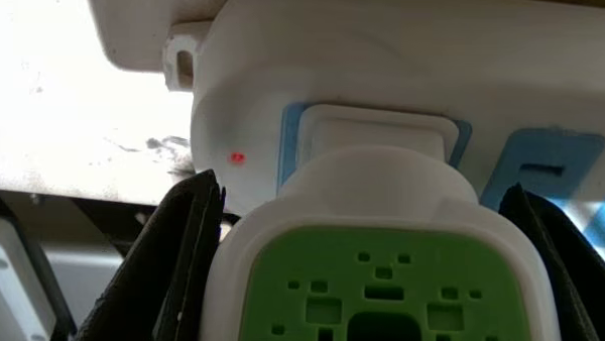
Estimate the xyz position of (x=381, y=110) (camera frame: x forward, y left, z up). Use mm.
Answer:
(112, -14, 10)

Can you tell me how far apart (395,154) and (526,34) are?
0.033 meters

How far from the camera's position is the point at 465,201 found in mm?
94

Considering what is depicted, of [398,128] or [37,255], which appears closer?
[398,128]

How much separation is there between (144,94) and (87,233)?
9.57 inches

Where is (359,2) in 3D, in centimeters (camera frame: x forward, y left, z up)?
(11.5, -1.0, 2.9)

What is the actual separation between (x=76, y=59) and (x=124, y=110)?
0.017m

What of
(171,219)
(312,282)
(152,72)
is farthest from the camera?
(152,72)

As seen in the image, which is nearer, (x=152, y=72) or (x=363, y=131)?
(x=363, y=131)

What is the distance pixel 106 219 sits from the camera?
1.229 feet

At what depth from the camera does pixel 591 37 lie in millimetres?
113

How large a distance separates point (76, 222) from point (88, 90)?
244 millimetres

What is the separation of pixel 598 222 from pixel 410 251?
6.6 centimetres

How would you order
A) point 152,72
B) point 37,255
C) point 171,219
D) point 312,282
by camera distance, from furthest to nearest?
point 37,255 → point 152,72 → point 171,219 → point 312,282

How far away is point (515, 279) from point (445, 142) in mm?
38

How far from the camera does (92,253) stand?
365 mm

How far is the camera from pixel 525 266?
84 mm

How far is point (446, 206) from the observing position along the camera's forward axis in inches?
3.66

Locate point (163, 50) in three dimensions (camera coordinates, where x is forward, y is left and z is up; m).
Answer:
(0.135, 0.028, 0.024)

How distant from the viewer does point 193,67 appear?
0.136 metres

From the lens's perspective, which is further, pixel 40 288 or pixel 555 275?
pixel 40 288

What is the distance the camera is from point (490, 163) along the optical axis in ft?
0.395

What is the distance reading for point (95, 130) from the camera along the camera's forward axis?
0.159 meters
